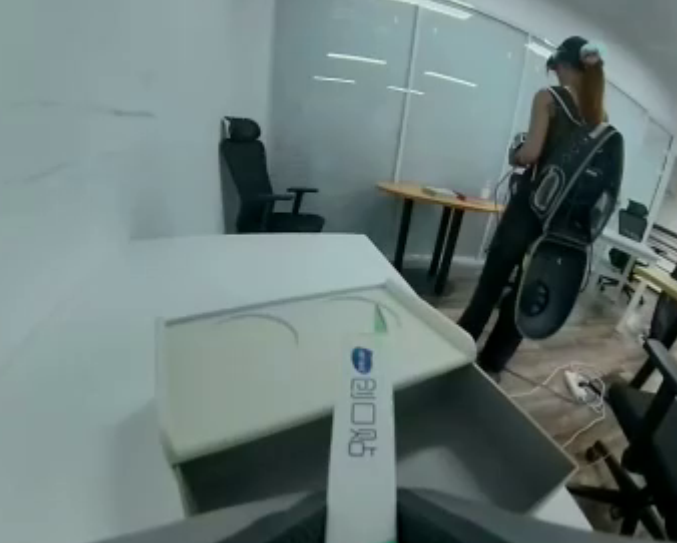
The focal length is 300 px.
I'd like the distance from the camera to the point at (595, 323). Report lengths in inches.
Looks like 76.8 inches.

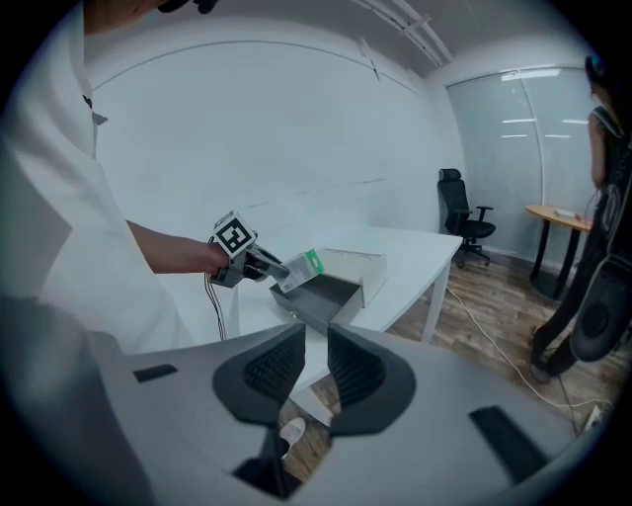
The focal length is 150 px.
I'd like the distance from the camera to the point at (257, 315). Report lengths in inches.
Looks like 15.6 inches.

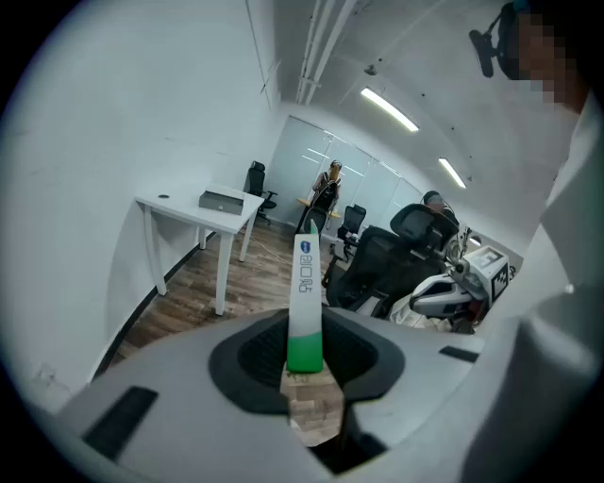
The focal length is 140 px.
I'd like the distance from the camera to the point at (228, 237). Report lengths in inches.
Looks like 24.5 inches.

